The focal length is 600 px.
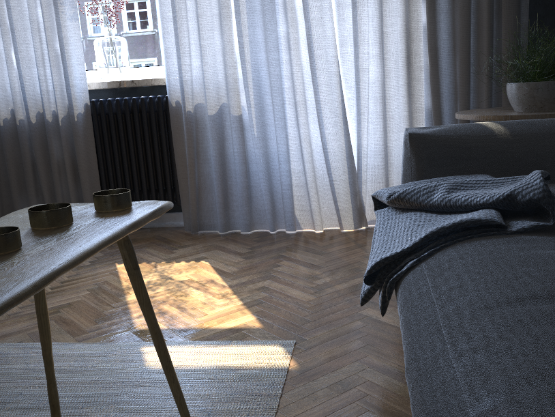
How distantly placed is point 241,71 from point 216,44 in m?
0.18

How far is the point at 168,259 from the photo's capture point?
285 centimetres

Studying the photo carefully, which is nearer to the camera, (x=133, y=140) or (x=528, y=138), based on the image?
(x=528, y=138)

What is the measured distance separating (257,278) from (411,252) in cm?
118

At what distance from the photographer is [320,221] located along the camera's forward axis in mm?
3145

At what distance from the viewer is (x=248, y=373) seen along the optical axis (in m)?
1.63

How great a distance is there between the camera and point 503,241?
1235 mm

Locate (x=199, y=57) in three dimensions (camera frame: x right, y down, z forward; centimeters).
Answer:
(-40, -77, 315)

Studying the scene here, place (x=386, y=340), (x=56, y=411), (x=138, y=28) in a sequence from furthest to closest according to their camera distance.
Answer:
(x=138, y=28), (x=386, y=340), (x=56, y=411)

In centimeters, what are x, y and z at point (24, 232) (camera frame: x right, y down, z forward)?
(-43, 4, 104)

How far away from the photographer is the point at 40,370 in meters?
1.76

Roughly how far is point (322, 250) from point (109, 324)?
1.09 m

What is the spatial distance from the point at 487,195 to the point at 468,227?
0.11 meters

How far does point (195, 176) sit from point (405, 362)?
2.35m

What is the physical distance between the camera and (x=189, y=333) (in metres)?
1.95

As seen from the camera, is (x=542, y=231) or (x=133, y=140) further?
(x=133, y=140)

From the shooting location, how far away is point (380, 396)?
4.83 ft

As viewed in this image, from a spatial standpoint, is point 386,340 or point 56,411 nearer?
point 56,411

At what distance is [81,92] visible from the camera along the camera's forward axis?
10.7ft

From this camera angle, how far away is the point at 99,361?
5.86ft

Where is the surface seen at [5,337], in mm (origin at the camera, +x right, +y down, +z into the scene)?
(-904, 428, 2036)

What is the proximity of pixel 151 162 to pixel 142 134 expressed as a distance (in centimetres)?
16

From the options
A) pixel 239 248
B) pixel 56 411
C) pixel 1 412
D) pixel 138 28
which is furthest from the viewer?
pixel 138 28
